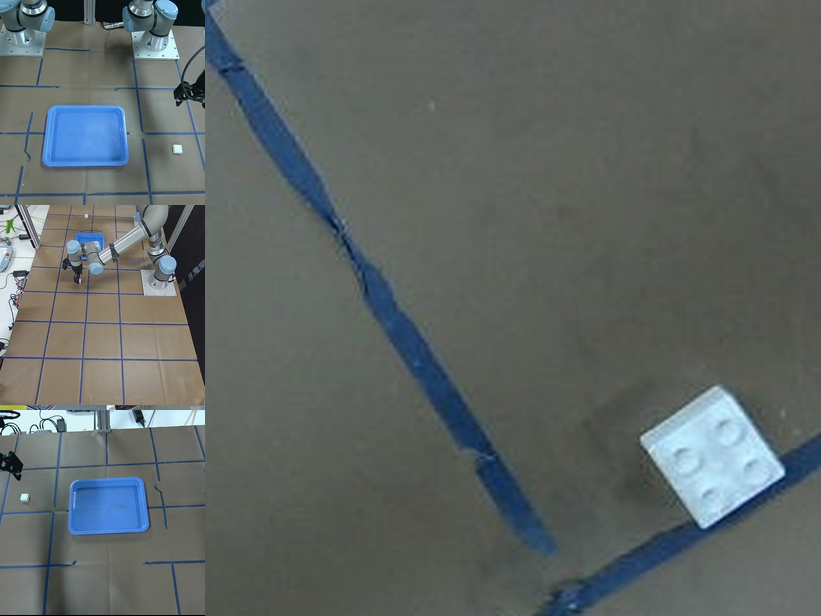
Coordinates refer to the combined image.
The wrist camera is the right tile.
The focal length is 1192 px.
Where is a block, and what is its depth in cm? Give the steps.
Location: (716, 452)
Opposite edges: (679, 410), (746, 505)
Span in the image = sqrt((746 - 679)^2 + (505 - 410)^2) = 116 px
Physical span ≈ 3.6 cm
Depth = focal length * physical span / span in the image = 1192 * 3.6 / 116 = 37.0 cm
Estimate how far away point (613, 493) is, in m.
0.400
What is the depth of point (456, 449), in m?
0.400
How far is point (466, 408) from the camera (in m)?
0.399
